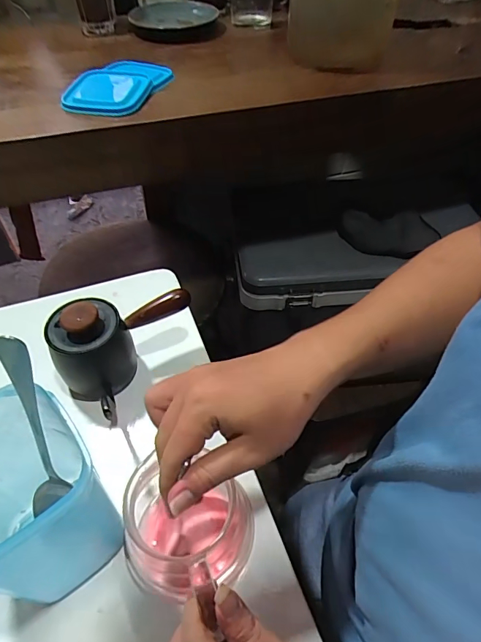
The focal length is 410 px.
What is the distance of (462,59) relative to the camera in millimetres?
683

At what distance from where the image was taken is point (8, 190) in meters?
0.489

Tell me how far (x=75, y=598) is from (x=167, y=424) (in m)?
0.171

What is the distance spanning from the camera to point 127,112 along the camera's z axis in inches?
19.04

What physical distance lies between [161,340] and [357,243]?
0.434 m

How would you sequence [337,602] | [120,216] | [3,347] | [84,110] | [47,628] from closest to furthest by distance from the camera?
[3,347] → [47,628] → [337,602] → [84,110] → [120,216]

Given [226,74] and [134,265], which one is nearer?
[226,74]

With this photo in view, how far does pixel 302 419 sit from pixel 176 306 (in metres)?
0.215

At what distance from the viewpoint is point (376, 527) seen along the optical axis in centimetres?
27.9

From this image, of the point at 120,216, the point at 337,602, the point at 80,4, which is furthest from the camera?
the point at 120,216

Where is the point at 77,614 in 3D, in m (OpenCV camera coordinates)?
(-0.124, 0.224, 0.315)

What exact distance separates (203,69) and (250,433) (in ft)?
1.720

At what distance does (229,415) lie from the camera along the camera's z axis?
9.94 inches

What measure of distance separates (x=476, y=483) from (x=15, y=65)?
28.13 inches

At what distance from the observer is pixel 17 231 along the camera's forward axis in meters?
1.085

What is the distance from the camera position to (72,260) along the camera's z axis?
84.9cm

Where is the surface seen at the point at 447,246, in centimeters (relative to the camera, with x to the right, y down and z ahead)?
(17.6, -6.4, 35.0)

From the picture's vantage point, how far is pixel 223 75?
0.553m

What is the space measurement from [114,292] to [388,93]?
44.2 centimetres

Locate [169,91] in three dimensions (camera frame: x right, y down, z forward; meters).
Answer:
(-0.089, -0.292, 0.524)

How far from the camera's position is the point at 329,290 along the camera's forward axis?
2.384 feet

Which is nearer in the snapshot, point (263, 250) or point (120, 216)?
point (263, 250)

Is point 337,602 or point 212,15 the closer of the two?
point 337,602
